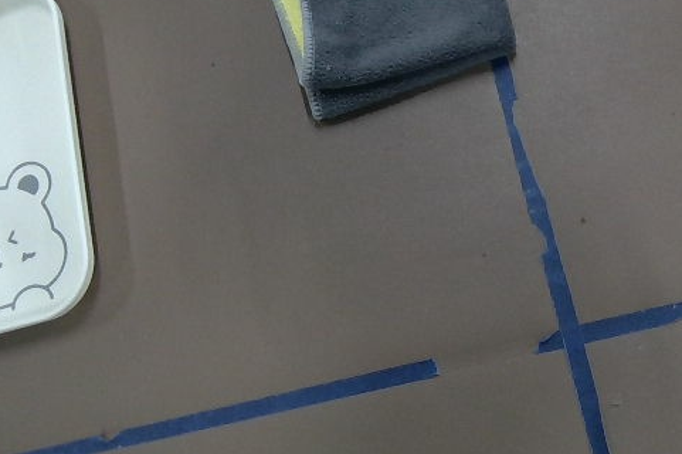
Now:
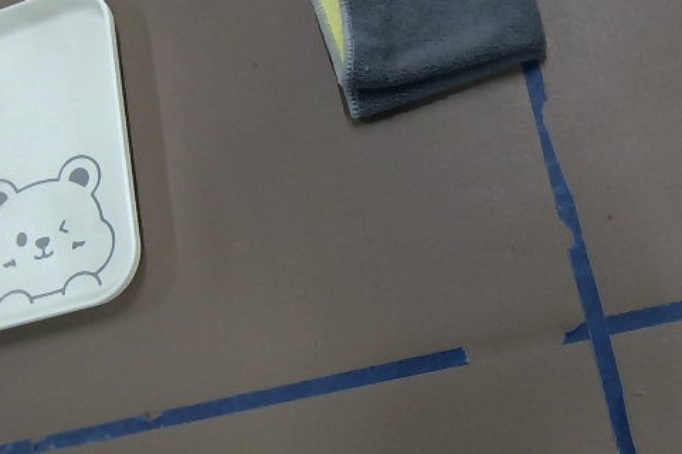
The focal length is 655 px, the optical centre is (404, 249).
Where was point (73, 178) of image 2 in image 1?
[22, 185]
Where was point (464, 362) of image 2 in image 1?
[434, 374]
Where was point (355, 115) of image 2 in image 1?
[317, 117]
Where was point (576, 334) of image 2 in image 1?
[550, 343]
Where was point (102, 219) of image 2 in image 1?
[54, 229]
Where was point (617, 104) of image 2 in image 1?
[589, 102]
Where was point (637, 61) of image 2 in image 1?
[609, 58]
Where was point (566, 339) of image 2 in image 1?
[540, 349]
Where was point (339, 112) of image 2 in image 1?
[301, 114]
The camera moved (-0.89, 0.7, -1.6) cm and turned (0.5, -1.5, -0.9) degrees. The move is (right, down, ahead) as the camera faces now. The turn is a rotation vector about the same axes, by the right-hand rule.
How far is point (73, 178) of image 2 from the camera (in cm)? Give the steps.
Same point in image 1: (22, 185)
Lens distortion: small
With the camera's turn undone = (22, 185) rotated by (-0.5, 1.5, 0.9) degrees = (46, 186)
Parallax in x = 46 − 73 = -27 px
Pixels from centre = 46 − 404 = -358 px
Depth = (focal length × move right − pixels from centre × move ahead) ÷ parallax = (655 × (-0.89) − (-358) × (-1.6)) ÷ (-27) = (-582.95 − 572.8) ÷ (-27) = -1155.75 ÷ (-27) = 42.8 cm
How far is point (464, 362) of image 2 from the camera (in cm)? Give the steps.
Same point in image 1: (434, 374)
Lens distortion: small
With the camera's turn undone = (434, 374) rotated by (-0.5, 1.5, 0.9) degrees = (449, 381)
Parallax in y = 381 − 362 = 19 px
Pixels from centre = 381 − 249 = 132 px
Depth = (focal length × move down − pixels from centre × move ahead) ÷ parallax = (655 × 0.7 − 132 × (-1.6)) ÷ 19 = (458.5 − (-211.2)) ÷ 19 = 669.7 ÷ 19 = 35.2 cm
